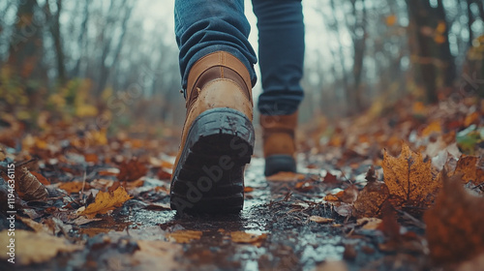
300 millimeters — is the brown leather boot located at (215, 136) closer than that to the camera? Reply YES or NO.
NO
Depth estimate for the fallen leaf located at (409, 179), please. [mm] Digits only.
605
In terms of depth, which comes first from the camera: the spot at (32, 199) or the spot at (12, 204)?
spot at (12, 204)
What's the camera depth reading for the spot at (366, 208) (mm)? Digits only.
591
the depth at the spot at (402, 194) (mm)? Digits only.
606
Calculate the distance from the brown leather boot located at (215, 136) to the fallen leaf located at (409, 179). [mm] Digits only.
274
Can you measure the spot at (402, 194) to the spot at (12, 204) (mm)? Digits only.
526
